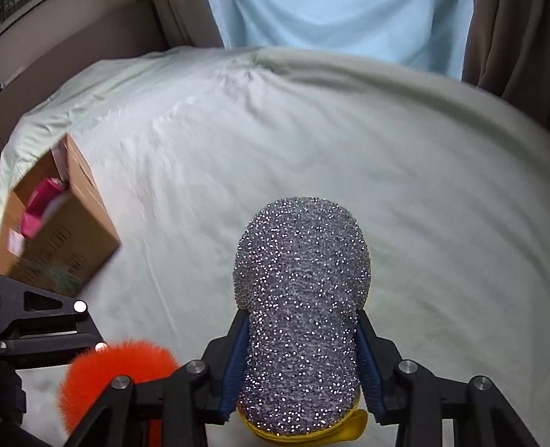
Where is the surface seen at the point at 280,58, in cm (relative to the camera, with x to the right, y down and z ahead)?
(0.4, -38.2, 51.5)

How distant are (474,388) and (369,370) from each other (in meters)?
0.040

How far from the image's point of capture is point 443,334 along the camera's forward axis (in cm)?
14.4

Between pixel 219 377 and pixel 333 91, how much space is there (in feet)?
1.440

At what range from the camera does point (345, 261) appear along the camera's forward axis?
12.6 cm

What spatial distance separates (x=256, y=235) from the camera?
140 mm

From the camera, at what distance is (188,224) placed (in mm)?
261

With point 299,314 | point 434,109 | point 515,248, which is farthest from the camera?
point 434,109

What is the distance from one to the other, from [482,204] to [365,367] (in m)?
0.228

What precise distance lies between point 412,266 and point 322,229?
101mm

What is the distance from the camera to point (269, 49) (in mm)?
572

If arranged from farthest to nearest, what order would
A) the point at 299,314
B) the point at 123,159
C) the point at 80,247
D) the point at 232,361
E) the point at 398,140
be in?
1. the point at 123,159
2. the point at 398,140
3. the point at 80,247
4. the point at 299,314
5. the point at 232,361

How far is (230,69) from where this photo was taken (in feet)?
1.942

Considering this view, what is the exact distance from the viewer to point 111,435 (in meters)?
0.043

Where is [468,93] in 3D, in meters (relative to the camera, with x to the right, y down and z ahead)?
(0.305, -0.226, 0.299)

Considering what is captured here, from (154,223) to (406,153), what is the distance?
0.979 ft

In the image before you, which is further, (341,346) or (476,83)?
(476,83)

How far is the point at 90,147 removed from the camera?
0.512 meters

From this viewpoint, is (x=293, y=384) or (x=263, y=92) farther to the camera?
(x=263, y=92)

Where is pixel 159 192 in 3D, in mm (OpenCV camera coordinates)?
(-147, -41, 308)

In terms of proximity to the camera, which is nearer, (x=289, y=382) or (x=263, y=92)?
(x=289, y=382)

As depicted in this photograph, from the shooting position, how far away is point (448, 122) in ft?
0.972

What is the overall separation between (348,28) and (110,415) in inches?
37.34
